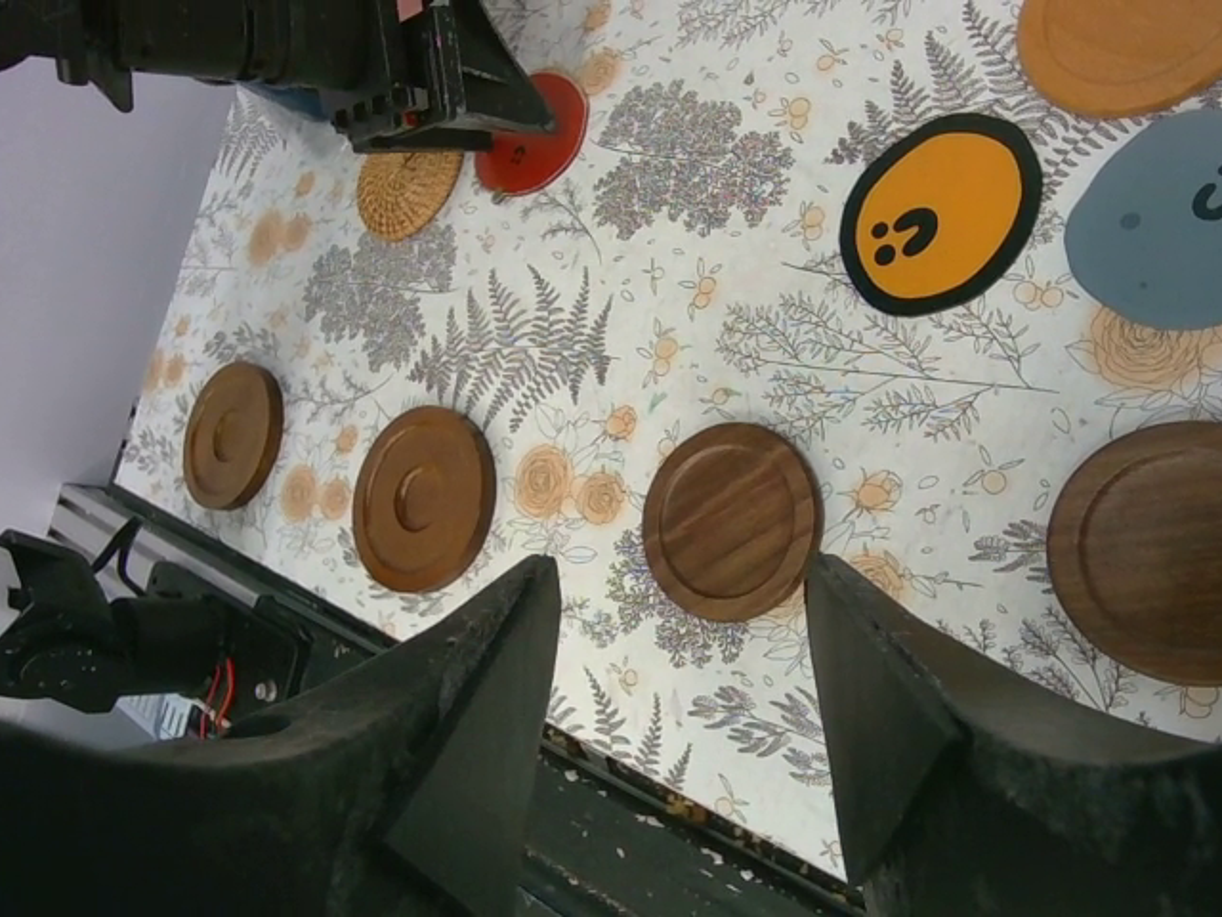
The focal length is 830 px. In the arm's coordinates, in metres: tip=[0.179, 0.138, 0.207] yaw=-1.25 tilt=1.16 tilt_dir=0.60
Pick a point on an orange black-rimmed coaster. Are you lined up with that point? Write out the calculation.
Orange black-rimmed coaster: at (938, 218)
Spot straight below the gripper: (967, 607)
Error right in the image ≈ 0.000 m
Error up in the image ≈ 0.163 m
Image right, in the arm's axes = (cos(yaw), sin(yaw)) = (cos(-1.25), sin(-1.25)) = (0.315, -0.949)
Image up, in the arm's axes = (-sin(yaw), cos(yaw)) = (0.949, 0.315)
Move = error right * image right + error up * image up = 0.000 * (0.315, -0.949) + 0.163 * (0.949, 0.315) = (0.155, 0.051) m
Goal = tip + move = (0.179, 0.138) + (0.155, 0.051) = (0.334, 0.189) m
Distance to move = sqrt(0.155^2 + 0.051^2) = 0.163 m
Lined up (within 0.02 m)? 0.163 >= 0.02, so no
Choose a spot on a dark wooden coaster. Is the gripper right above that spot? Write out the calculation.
Dark wooden coaster: at (1203, 554)
Spot straight below the gripper: (967, 607)
Error right in the image ≈ 0.080 m
Error up in the image ≈ 0.016 m
Image right, in the arm's axes = (cos(yaw), sin(yaw)) = (cos(-1.25), sin(-1.25)) = (0.315, -0.949)
Image up, in the arm's axes = (-sin(yaw), cos(yaw)) = (0.949, 0.315)
Move = error right * image right + error up * image up = 0.080 * (0.315, -0.949) + 0.016 * (0.949, 0.315) = (0.040, -0.071) m
Goal = tip + move = (0.179, 0.138) + (0.040, -0.071) = (0.219, 0.067) m
Distance to move = sqrt(0.040^2 + (-0.071)^2) = 0.081 m
Lined up (within 0.02 m)? 0.081 >= 0.02, so no
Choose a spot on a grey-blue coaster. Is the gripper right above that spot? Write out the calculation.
Grey-blue coaster: at (1221, 205)
Spot straight below the gripper: (967, 607)
Error right in the image ≈ 0.100 m
Error up in the image ≈ 0.142 m
Image right, in the arm's axes = (cos(yaw), sin(yaw)) = (cos(-1.25), sin(-1.25)) = (0.315, -0.949)
Image up, in the arm's axes = (-sin(yaw), cos(yaw)) = (0.949, 0.315)
Move = error right * image right + error up * image up = 0.100 * (0.315, -0.949) + 0.142 * (0.949, 0.315) = (0.166, -0.050) m
Goal = tip + move = (0.179, 0.138) + (0.166, -0.050) = (0.345, 0.088) m
Distance to move = sqrt(0.166^2 + (-0.050)^2) = 0.173 m
Lined up (within 0.02 m)? 0.173 >= 0.02, so no
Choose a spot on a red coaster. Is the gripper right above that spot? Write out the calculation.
Red coaster: at (524, 163)
Spot straight below the gripper: (967, 607)
Error right in the image ≈ -0.240 m
Error up in the image ≈ 0.268 m
Image right, in the arm's axes = (cos(yaw), sin(yaw)) = (cos(-1.25), sin(-1.25)) = (0.315, -0.949)
Image up, in the arm's axes = (-sin(yaw), cos(yaw)) = (0.949, 0.315)
Move = error right * image right + error up * image up = -0.240 * (0.315, -0.949) + 0.268 * (0.949, 0.315) = (0.179, 0.312) m
Goal = tip + move = (0.179, 0.138) + (0.179, 0.312) = (0.358, 0.450) m
Distance to move = sqrt(0.179^2 + 0.312^2) = 0.360 m
Lined up (within 0.02 m)? 0.360 >= 0.02, so no
